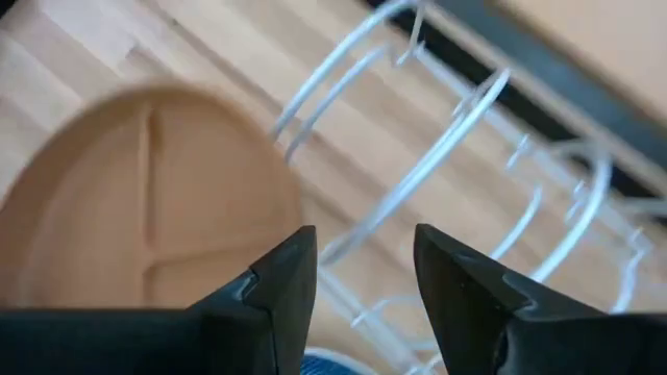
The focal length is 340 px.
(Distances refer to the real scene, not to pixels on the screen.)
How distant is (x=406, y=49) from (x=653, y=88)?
0.251 metres

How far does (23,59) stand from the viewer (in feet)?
1.241

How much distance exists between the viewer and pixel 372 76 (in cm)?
35.8

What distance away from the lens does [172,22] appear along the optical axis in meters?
0.373

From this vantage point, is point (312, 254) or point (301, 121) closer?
point (312, 254)

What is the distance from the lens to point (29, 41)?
38.0 centimetres

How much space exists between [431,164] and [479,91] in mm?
91

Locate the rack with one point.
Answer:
(444, 148)

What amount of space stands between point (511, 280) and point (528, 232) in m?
0.313

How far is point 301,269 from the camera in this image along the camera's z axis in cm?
8.5

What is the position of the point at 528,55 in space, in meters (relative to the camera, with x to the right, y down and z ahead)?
(0.204, -0.138, 0.348)

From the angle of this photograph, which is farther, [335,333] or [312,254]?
[335,333]

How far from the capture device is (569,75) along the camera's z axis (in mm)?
343

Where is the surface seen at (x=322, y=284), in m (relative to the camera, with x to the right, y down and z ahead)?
(-0.010, 0.098, 0.344)

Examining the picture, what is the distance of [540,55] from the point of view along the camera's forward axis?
0.347 meters

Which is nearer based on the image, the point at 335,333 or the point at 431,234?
the point at 431,234

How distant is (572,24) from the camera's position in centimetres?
34.7

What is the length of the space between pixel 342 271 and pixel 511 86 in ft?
0.844
